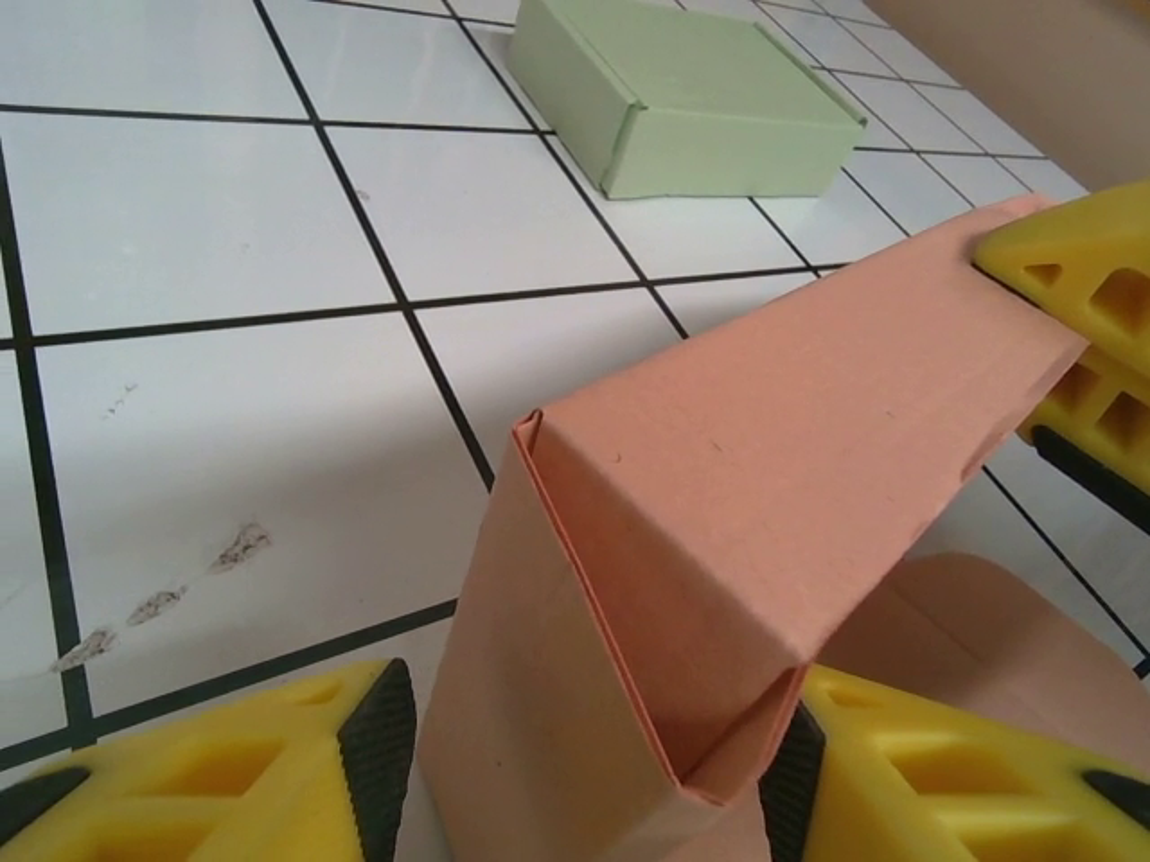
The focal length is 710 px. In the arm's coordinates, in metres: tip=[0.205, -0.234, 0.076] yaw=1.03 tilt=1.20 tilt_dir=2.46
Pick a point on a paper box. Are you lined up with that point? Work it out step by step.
Paper box: pixel (692, 519)
Going straight down, the gripper lands at: (582, 693)
Error right in the picture ≈ -0.003 m
Error up in the picture ≈ 0.004 m
Picture right, in the arm's axes = (cos(yaw), sin(yaw)) = (cos(1.03), sin(1.03)) = (0.515, 0.857)
Picture up, in the arm's axes = (-sin(yaw), cos(yaw)) = (-0.857, 0.515)
Move = error right * picture right + error up * picture up = -0.003 * (0.515, 0.857) + 0.004 * (-0.857, 0.515) = (-0.005, -0.001) m
New position = tip + move = (0.205, -0.234) + (-0.005, -0.001) = (0.200, -0.235) m
Length of the move = sqrt((-0.005)^2 + (-0.001)^2) = 0.005 m
Lined up (within 0.02 m)? 0.005 < 0.02, so yes
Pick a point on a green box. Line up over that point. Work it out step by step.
Green box: pixel (665, 99)
Going straight down, the gripper lands at: (582, 693)
Error right in the picture ≈ 0.046 m
Error up in the picture ≈ 0.260 m
Picture right, in the arm's axes = (cos(yaw), sin(yaw)) = (cos(1.03), sin(1.03)) = (0.515, 0.857)
Picture up, in the arm's axes = (-sin(yaw), cos(yaw)) = (-0.857, 0.515)
Move = error right * picture right + error up * picture up = 0.046 * (0.515, 0.857) + 0.260 * (-0.857, 0.515) = (-0.199, 0.173) m
New position = tip + move = (0.205, -0.234) + (-0.199, 0.173) = (0.006, -0.061) m
Length of the move = sqrt((-0.199)^2 + 0.173^2) = 0.264 m
Already lined up (within 0.02 m)? 0.264 >= 0.02, so no
